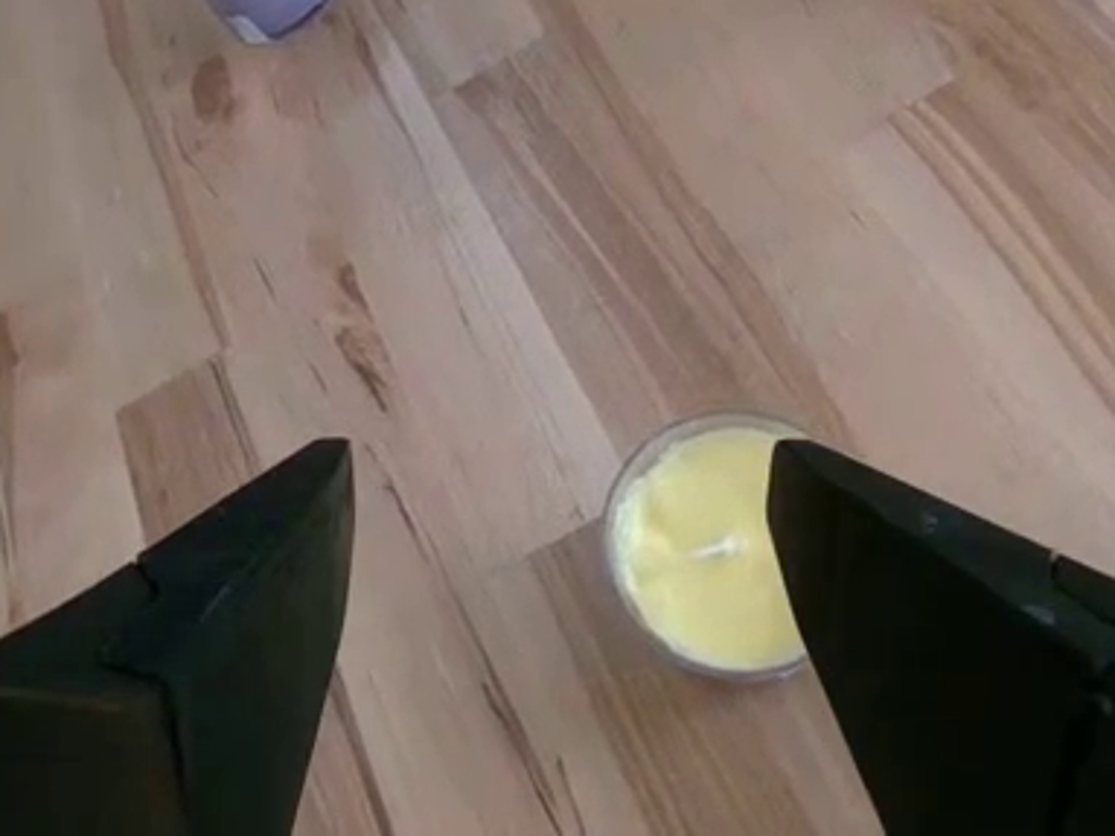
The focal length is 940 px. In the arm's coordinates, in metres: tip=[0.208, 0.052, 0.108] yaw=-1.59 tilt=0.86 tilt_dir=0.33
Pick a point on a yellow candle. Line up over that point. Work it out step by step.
Yellow candle: at (705, 551)
Going straight down, the gripper lands at: (714, 590)
Offset right in the picture ≈ -0.001 m
Offset up in the picture ≈ 0.007 m
Picture right, in the arm's axes = (cos(yaw), sin(yaw)) = (cos(-1.59), sin(-1.59)) = (-0.019, -1.000)
Picture up, in the arm's axes = (-sin(yaw), cos(yaw)) = (1.000, -0.019)
Move = offset right * picture right + offset up * picture up = -0.001 * (-0.019, -1.000) + 0.007 * (1.000, -0.019) = (0.007, 0.001) m
Goal = tip + move = (0.208, 0.052) + (0.007, 0.001) = (0.215, 0.053) m
Length of the move = sqrt(0.007^2 + 0.001^2) = 0.007 m
Lined up before the move (within 0.02 m)? 0.007 < 0.02, so yes
